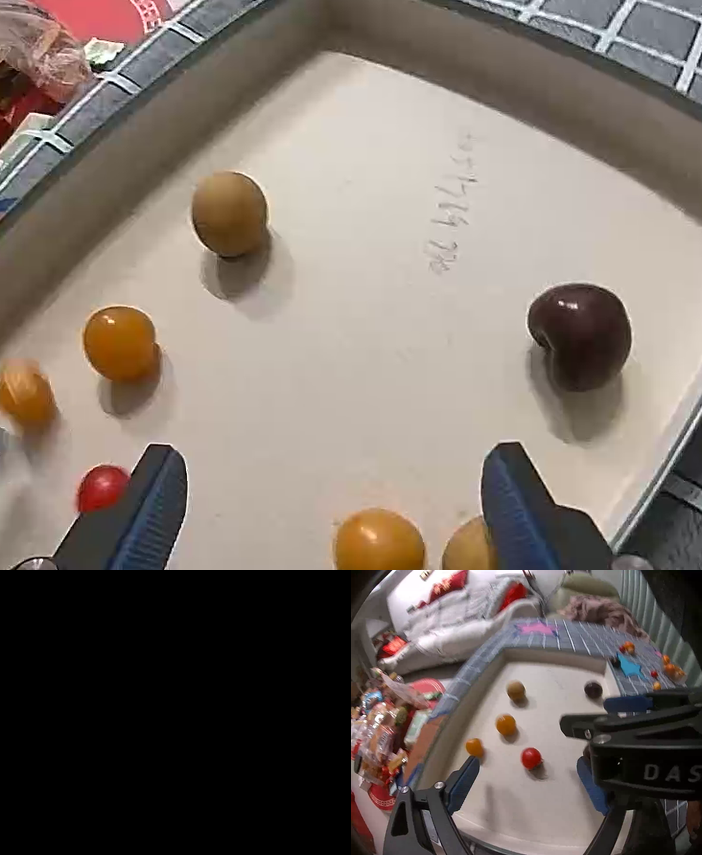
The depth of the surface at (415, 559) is 12.5 cm.
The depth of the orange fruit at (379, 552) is 12.3 cm.
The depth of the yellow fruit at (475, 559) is 11.7 cm.
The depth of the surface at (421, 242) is 18.6 cm.
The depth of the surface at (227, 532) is 15.0 cm.
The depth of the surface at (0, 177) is 24.3 cm.
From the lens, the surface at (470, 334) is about 16.8 cm away.
